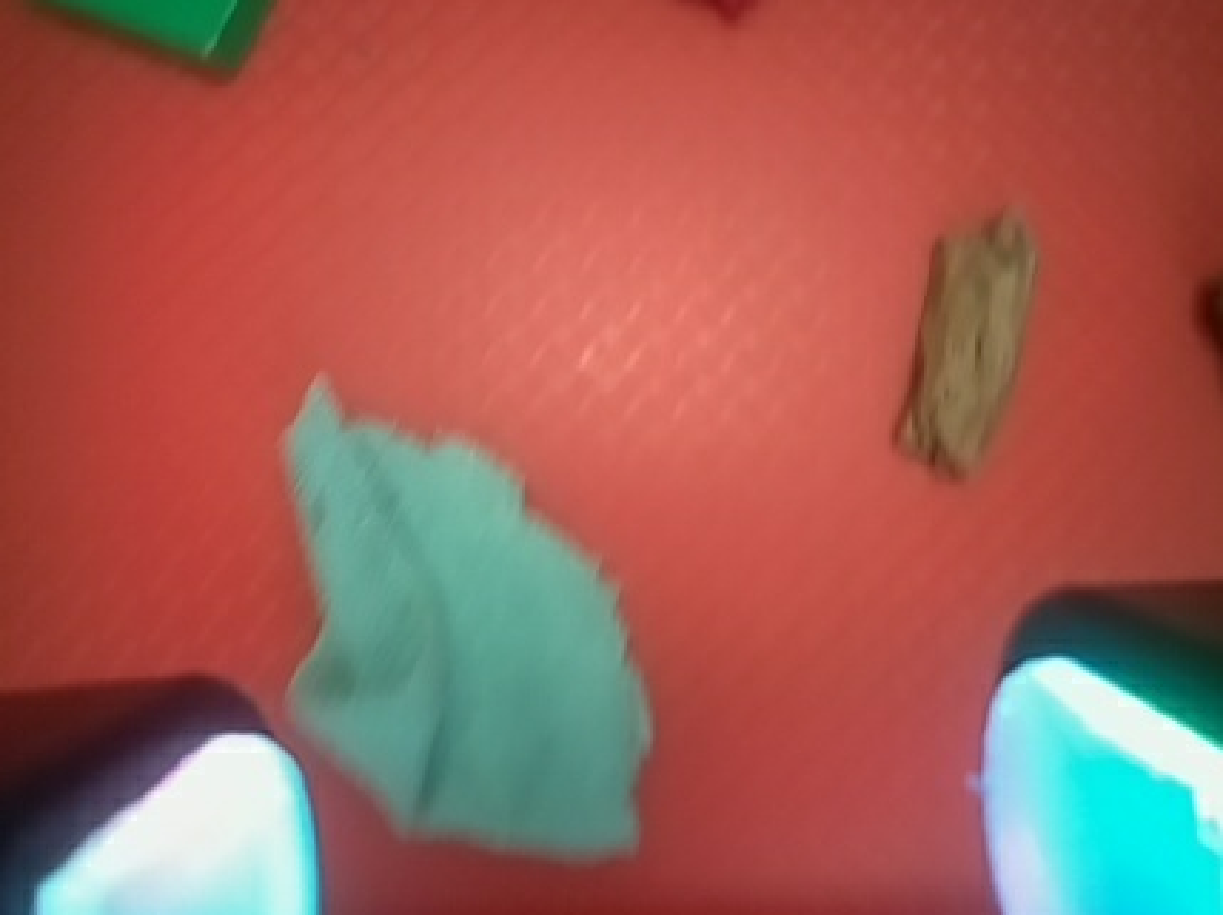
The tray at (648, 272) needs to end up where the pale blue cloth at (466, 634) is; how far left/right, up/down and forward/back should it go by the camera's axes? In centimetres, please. left by 4.1, then down by 8.4, then back by 2.2
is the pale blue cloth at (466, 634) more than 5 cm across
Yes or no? Yes
